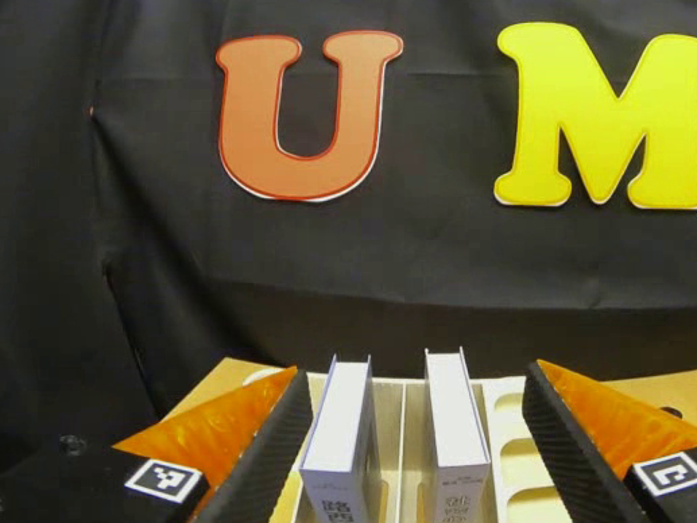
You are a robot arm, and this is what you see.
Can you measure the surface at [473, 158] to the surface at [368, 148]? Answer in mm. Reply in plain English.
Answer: The vector from the surface at [473, 158] to the surface at [368, 148] has a length of 133 mm.
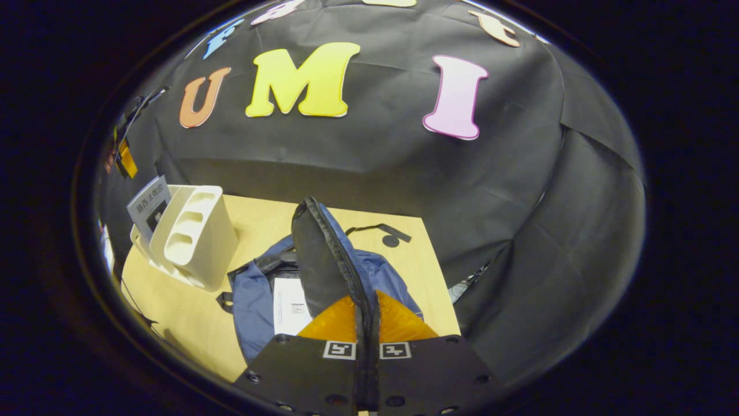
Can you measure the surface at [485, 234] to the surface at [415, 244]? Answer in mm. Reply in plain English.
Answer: The vector from the surface at [485, 234] to the surface at [415, 244] has a length of 334 mm.
